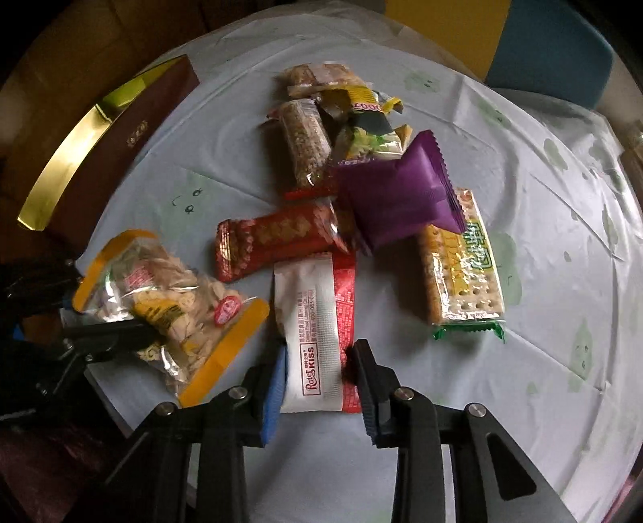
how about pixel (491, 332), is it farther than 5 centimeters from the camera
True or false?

True.

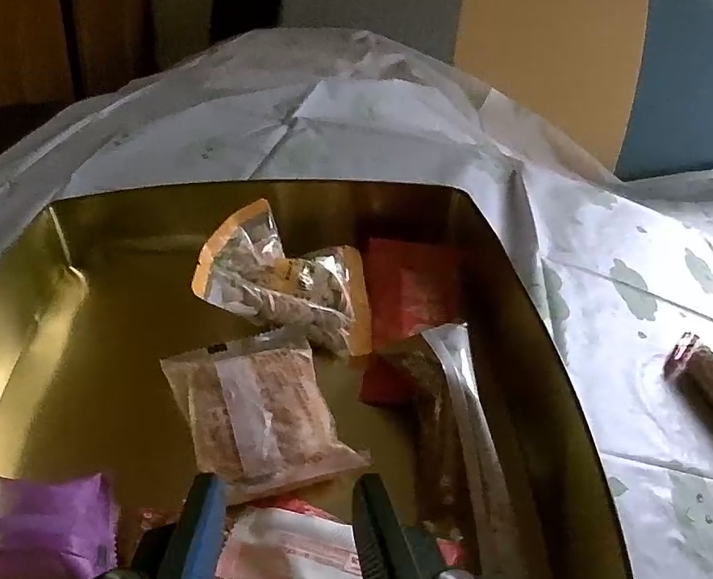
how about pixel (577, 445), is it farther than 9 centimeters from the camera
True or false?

True.

